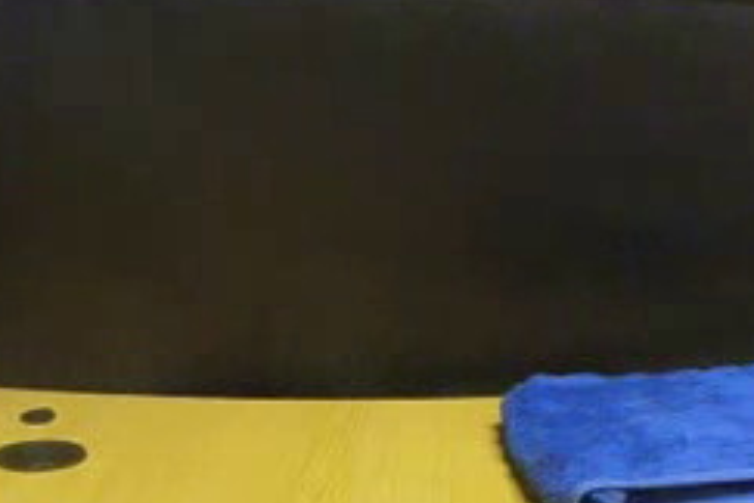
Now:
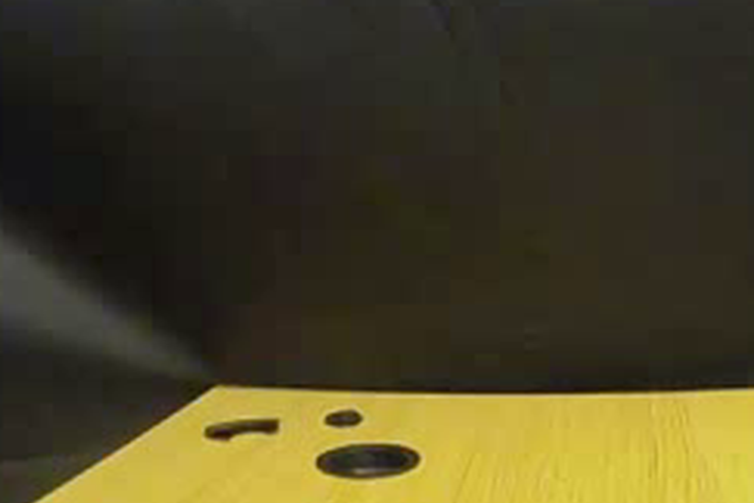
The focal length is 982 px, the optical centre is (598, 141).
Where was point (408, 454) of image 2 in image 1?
[77, 451]
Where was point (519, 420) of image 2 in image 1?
[196, 422]
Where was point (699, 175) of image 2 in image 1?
[357, 183]
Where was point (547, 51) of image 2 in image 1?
[203, 60]
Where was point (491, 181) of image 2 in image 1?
[156, 188]
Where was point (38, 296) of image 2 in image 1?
out of view
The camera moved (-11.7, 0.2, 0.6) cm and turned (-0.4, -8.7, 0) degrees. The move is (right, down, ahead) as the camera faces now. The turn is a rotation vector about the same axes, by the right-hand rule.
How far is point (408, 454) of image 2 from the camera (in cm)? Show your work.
Match in image 1: (77, 451)
Lens distortion: too large to triangulate
Depth by eye ≈ 50.2 cm
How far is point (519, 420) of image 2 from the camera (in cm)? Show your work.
Match in image 1: (196, 422)
Lens distortion: too large to triangulate
Depth by eye ≈ 57.1 cm
